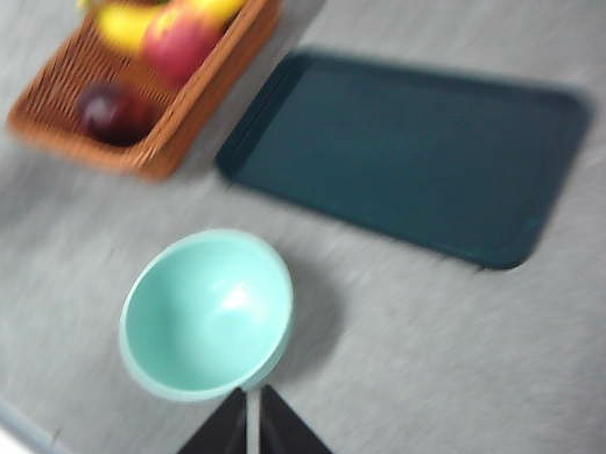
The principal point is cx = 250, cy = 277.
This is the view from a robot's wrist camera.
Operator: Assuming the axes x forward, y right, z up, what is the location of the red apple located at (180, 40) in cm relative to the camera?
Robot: (46.5, -6.2, 21.0)
